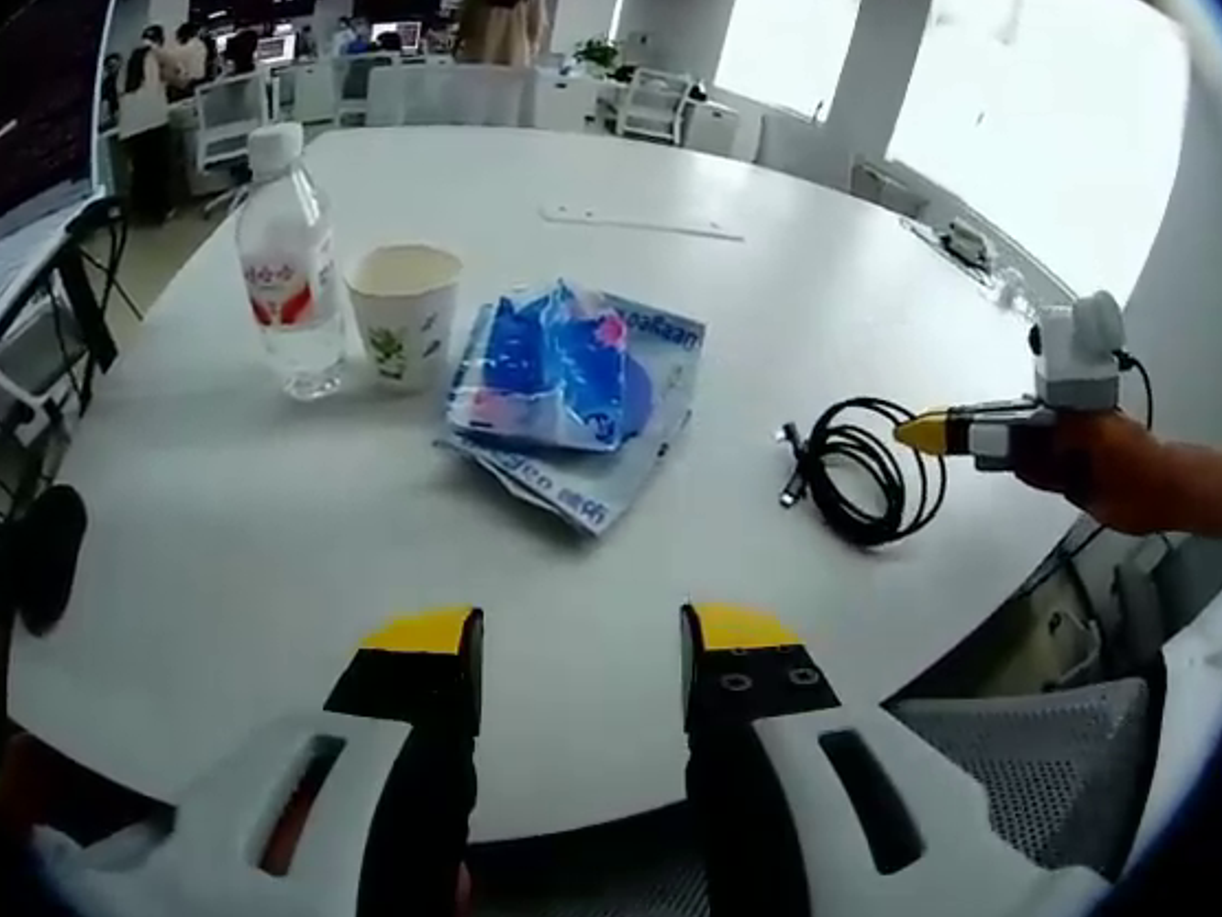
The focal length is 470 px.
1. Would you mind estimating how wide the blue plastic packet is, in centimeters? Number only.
10.8
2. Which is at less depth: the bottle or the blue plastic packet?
bottle
